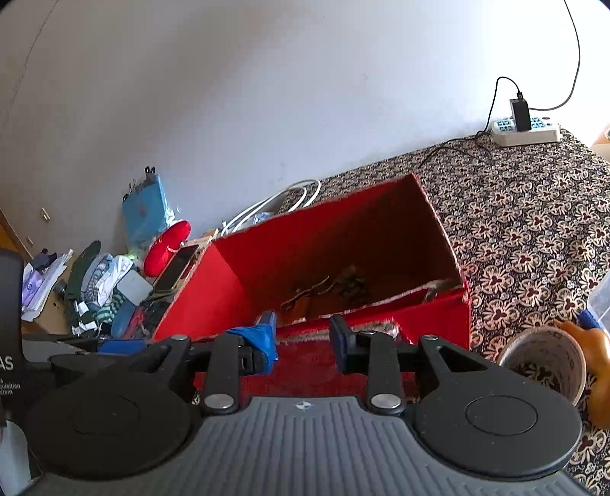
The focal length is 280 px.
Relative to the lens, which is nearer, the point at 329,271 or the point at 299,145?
the point at 329,271

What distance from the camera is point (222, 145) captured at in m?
0.73

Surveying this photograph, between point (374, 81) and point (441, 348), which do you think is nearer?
point (441, 348)

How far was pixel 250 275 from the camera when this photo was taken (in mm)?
411

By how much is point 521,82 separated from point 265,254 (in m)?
0.71

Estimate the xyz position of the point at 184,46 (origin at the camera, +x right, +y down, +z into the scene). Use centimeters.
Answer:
(-31.9, -53.9, 56.3)

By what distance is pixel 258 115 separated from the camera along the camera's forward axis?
2.169ft

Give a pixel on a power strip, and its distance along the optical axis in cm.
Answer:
(527, 136), 41.4 cm

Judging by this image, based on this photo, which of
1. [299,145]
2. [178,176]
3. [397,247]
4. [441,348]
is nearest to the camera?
[441,348]

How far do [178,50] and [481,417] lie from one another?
0.86 meters

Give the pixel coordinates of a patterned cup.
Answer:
(545, 363)

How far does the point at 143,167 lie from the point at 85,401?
37.85 inches

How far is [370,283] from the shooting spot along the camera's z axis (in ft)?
1.13

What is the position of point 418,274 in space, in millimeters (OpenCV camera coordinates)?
(142, 32, 332)

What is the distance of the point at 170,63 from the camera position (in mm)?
597

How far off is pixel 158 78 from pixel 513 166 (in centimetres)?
90.6

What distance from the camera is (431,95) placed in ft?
1.77

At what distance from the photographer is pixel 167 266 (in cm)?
66.3

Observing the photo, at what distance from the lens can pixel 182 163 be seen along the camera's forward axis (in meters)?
0.78
